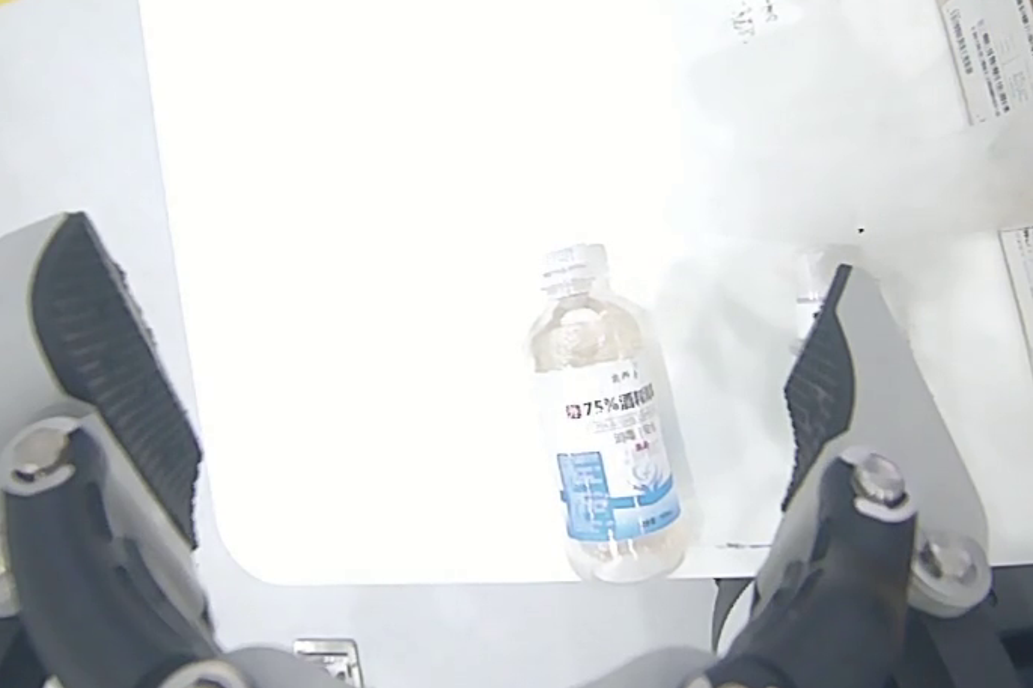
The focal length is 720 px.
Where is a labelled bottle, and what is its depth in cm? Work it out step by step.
Location: (606, 416)
Edges: (567, 248), (643, 580)
Size in the image = √((643 − 567)² + (580 − 248)²) = 341 px
Physical size ≈ 17.8 cm
Distance from the camera = focal length × physical size / size in the image = 720 × 17.8 / 341 = 37.6 cm
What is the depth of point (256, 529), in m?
0.505
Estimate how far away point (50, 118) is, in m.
1.346
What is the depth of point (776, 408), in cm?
40.3
